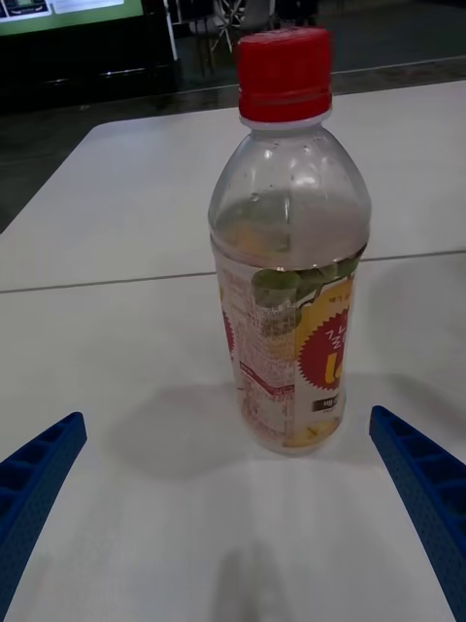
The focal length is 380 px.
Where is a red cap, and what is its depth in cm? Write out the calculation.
Position in the image: (285, 76)
Edge pixels: (237, 75), (331, 75)
Size in pixels = 331 − 237 = 94 px
Actual size ≈ 3.1 cm
Distance from the camera = focal length × actual size ÷ size in pixels = 380 × 3.1 ÷ 94 = 12.5 cm
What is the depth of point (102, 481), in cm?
23.7
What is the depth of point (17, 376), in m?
0.311
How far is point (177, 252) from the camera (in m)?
0.416
